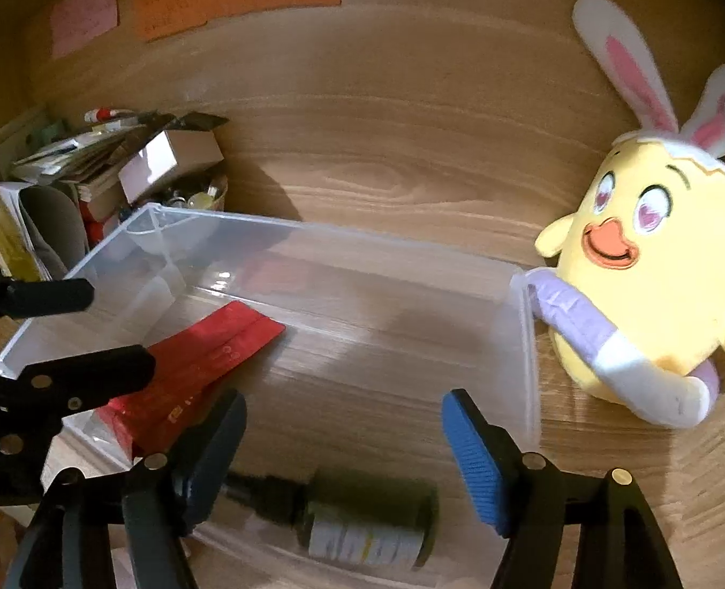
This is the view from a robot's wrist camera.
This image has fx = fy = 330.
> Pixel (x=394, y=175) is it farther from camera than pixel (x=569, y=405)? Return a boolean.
True
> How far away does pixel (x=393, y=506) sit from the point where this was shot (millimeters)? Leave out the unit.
108
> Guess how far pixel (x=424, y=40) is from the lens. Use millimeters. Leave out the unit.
185
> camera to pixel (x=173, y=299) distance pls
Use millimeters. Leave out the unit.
236
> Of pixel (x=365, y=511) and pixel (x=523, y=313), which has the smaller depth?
pixel (x=365, y=511)
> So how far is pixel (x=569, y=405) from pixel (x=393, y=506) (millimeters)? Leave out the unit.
151
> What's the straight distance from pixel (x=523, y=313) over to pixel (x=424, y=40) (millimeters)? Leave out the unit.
200
